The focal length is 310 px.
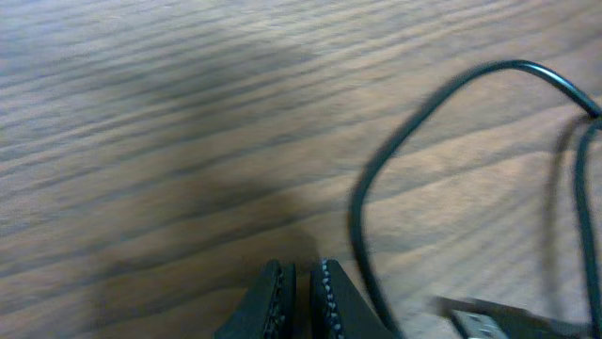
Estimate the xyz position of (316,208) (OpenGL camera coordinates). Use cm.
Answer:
(0.5, -1.4, -10.9)

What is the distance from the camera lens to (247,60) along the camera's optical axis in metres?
0.13

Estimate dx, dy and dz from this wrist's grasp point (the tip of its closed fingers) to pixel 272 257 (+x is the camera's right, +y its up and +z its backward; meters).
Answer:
(-0.009, 0.005, -0.006)

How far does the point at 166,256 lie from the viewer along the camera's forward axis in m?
0.10

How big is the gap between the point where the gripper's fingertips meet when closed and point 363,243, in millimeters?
26

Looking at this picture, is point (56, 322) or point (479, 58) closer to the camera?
point (56, 322)

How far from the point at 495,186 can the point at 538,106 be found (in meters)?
0.05

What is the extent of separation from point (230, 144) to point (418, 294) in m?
0.08

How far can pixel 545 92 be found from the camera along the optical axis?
0.14m

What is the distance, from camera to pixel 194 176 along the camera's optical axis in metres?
0.11

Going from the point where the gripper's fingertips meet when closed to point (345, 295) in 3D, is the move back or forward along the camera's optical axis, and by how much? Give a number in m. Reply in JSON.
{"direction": "back", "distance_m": 0.024}

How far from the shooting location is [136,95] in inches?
4.59

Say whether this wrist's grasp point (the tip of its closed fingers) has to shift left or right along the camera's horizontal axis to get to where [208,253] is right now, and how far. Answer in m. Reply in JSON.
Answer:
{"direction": "left", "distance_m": 0.030}

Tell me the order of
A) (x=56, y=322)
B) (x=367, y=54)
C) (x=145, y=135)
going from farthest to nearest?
(x=367, y=54) > (x=145, y=135) > (x=56, y=322)

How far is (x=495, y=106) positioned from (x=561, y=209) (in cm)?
4.9

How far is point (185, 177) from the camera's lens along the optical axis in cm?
10.7

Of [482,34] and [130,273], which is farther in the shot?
[482,34]

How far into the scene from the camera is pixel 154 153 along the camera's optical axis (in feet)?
0.36

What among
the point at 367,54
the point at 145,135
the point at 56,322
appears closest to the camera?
the point at 56,322

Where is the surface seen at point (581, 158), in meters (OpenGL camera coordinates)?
(0.120, 0.005, -0.130)

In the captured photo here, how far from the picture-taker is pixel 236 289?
0.316ft

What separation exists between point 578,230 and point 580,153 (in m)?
0.04

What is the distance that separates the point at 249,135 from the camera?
116mm

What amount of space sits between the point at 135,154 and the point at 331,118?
0.243 ft

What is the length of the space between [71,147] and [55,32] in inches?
2.12

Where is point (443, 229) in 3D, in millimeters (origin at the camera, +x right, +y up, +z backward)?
(51, -22, -112)

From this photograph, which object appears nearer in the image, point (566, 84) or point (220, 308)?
point (220, 308)
